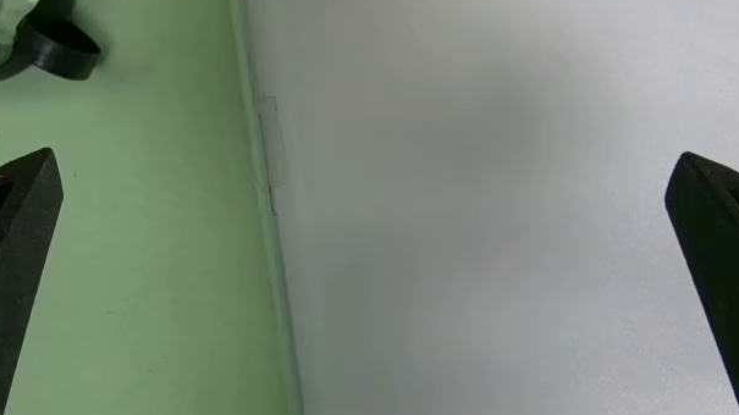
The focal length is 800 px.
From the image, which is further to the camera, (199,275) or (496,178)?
(199,275)

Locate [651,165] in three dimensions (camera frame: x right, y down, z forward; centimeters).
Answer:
(8.2, -1.2, 24.2)

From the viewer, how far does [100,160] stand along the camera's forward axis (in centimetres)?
28.7

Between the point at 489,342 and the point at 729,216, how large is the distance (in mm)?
168

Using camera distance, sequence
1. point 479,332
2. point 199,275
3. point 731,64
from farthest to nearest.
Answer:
point 199,275 > point 479,332 > point 731,64

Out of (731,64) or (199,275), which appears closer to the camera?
(731,64)

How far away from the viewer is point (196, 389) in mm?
283

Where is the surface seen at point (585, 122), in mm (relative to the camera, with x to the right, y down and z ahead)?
(64, -26, 246)

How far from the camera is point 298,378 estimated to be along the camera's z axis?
274 millimetres

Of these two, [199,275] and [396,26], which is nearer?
[396,26]

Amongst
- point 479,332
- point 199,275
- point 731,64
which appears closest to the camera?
point 731,64

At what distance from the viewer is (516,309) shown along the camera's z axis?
254mm

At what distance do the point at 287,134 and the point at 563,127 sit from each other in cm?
8.9

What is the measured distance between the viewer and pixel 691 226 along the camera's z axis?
10.4 cm

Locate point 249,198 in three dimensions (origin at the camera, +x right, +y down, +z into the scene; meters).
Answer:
(-0.042, -0.003, 0.274)

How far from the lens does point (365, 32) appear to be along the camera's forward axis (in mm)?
261

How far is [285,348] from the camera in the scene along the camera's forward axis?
270 millimetres

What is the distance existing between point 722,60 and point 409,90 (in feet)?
0.296

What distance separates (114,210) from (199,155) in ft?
0.134

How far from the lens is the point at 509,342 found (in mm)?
255

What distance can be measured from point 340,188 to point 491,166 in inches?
1.97

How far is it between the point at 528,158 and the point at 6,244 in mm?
183

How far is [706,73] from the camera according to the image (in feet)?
0.777
